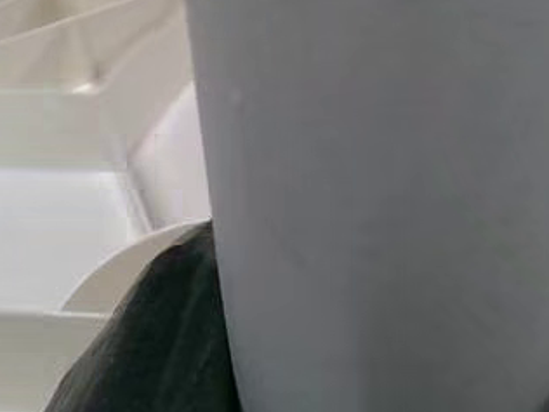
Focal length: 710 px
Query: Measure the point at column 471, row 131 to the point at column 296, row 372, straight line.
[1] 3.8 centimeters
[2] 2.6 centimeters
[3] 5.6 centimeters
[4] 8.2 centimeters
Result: 2
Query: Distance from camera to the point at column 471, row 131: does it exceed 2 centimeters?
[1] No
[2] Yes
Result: 2
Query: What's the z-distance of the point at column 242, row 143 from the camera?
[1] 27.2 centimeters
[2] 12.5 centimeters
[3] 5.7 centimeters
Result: 3
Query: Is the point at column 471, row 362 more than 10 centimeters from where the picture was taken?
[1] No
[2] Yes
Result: 1
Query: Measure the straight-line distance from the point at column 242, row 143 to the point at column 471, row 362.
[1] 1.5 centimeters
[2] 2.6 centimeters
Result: 2
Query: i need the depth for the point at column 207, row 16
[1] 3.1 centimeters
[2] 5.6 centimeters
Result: 2
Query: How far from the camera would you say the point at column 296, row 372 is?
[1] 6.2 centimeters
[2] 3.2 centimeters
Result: 1
